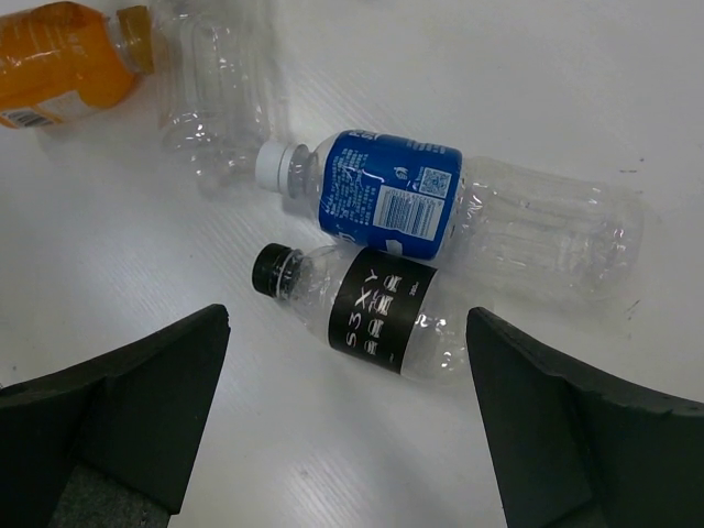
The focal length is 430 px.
Looking at the point at (x=293, y=194) and the point at (x=134, y=317), the one further back is the point at (x=134, y=317).
The point at (x=134, y=317) and the point at (x=293, y=194) are 143 mm apart.
Looking at the point at (x=580, y=278) and the point at (x=440, y=153), what sits nearer the lens is the point at (x=440, y=153).
The point at (x=443, y=156) appears at a camera distance of 226 mm.
The point at (x=532, y=116) has a depth from the camera of 280 mm.
The depth of the point at (x=602, y=223) is 269 mm.
As the crow flies, the point at (x=580, y=278) to the point at (x=602, y=223) is 37 mm.
